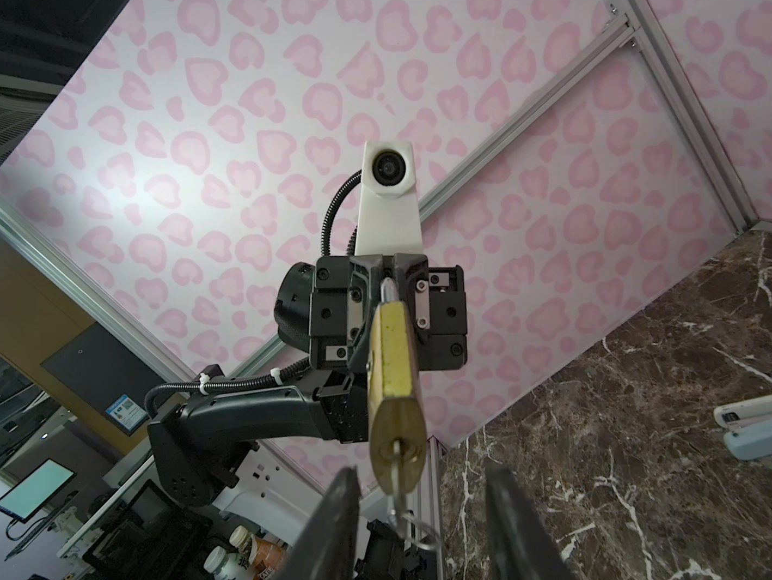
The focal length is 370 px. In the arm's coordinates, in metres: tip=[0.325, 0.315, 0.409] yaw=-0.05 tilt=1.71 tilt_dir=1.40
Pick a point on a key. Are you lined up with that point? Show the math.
Key: at (396, 478)
Going straight down, the gripper lands: below the image
Error right in the image ≈ -0.012 m
Error up in the image ≈ 0.015 m
Image right, in the arm's axes = (cos(yaw), sin(yaw)) = (cos(-0.05), sin(-0.05)) = (0.999, -0.050)
Image up, in the arm's axes = (-sin(yaw), cos(yaw)) = (0.050, 0.999)
Move = error right * image right + error up * image up = -0.012 * (0.999, -0.050) + 0.015 * (0.050, 0.999) = (-0.011, 0.016) m
Target = tip + move = (0.325, 0.315) + (-0.011, 0.016) = (0.314, 0.331) m
Distance to move = sqrt((-0.011)^2 + 0.016^2) = 0.019 m
Lined up (within 0.02 m)? 0.019 < 0.02, so yes
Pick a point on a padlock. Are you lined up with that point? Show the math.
Padlock: at (396, 380)
Going straight down, the gripper lands: below the image
Error right in the image ≈ 0.009 m
Error up in the image ≈ 0.013 m
Image right, in the arm's axes = (cos(yaw), sin(yaw)) = (cos(-0.05), sin(-0.05)) = (0.999, -0.050)
Image up, in the arm's axes = (-sin(yaw), cos(yaw)) = (0.050, 0.999)
Move = error right * image right + error up * image up = 0.009 * (0.999, -0.050) + 0.013 * (0.050, 0.999) = (0.010, 0.013) m
Target = tip + move = (0.325, 0.315) + (0.010, 0.013) = (0.335, 0.328) m
Distance to move = sqrt(0.010^2 + 0.013^2) = 0.016 m
Lined up (within 0.02 m)? 0.016 < 0.02, so yes
